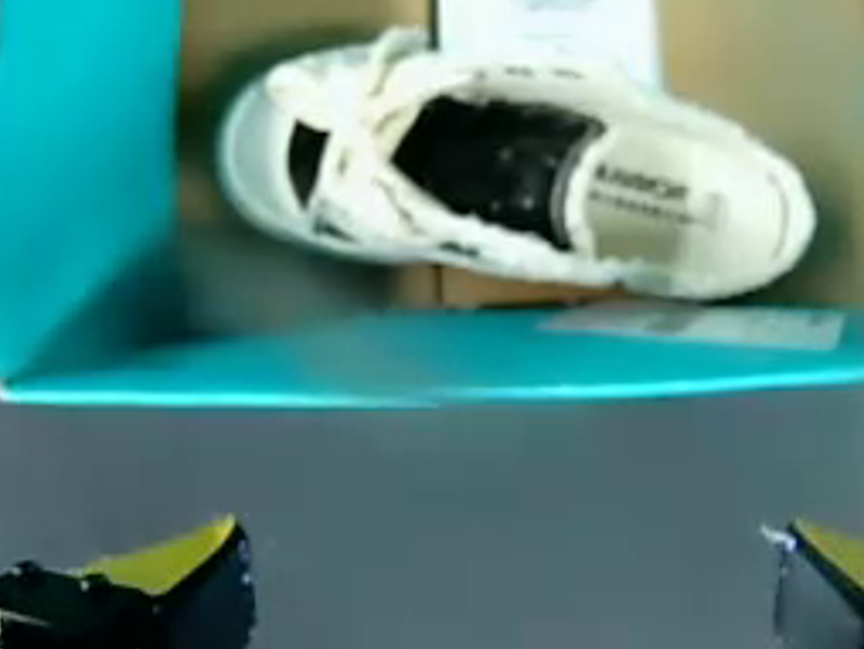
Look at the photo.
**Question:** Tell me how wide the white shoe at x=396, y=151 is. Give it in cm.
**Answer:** 7.9 cm

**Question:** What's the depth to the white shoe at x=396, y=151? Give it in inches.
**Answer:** 11.1 in

